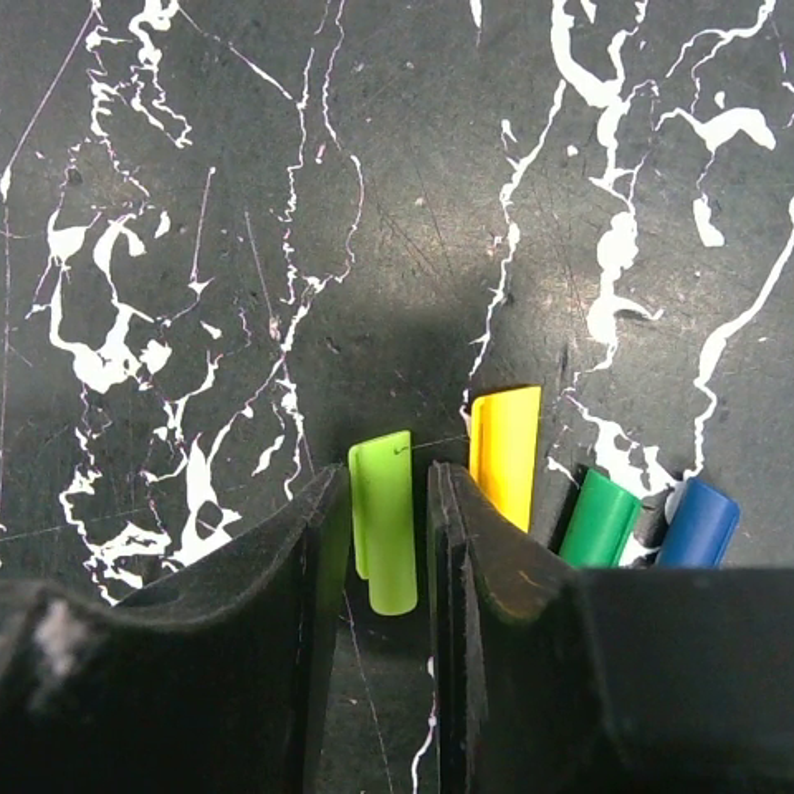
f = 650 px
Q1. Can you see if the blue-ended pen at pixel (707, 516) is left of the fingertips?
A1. Nope

